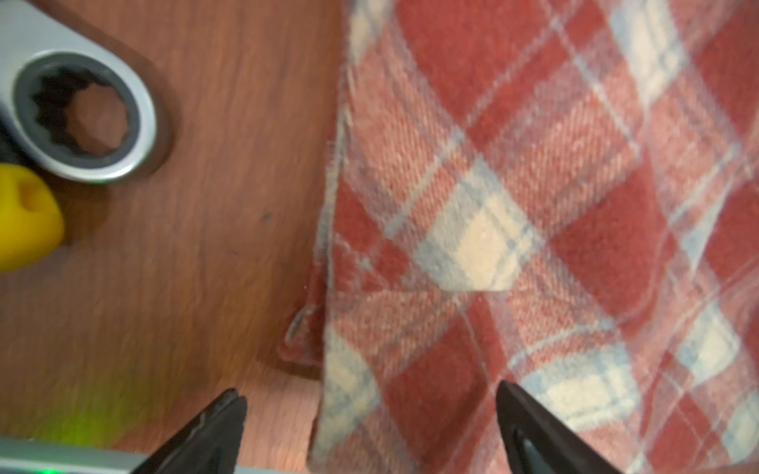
What's the remaining forward stroke to the metal wrench at (82, 115) in millimeters? Roughly is fine.
27
to reach the metal wrench at (82, 115) do the jaws go right?
no
